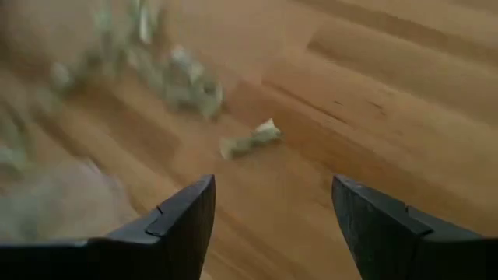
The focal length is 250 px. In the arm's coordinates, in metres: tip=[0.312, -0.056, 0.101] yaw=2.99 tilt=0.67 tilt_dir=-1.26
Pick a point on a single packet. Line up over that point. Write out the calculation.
Single packet: at (250, 140)
Going straight down, the gripper lands at: (311, 190)
Offset right in the picture ≈ -0.052 m
Offset up in the picture ≈ 0.048 m
Picture right, in the arm's axes = (cos(yaw), sin(yaw)) = (cos(2.99), sin(2.99)) = (-0.989, 0.151)
Picture up, in the arm's axes = (-sin(yaw), cos(yaw)) = (-0.151, -0.989)
Move = offset right * picture right + offset up * picture up = -0.052 * (-0.989, 0.151) + 0.048 * (-0.151, -0.989) = (0.044, -0.055) m
New position = tip + move = (0.312, -0.056) + (0.044, -0.055) = (0.356, -0.111) m
Distance to move = sqrt(0.044^2 + (-0.055)^2) = 0.070 m
Lined up before the move (within 0.02 m)? 0.070 >= 0.02, so no
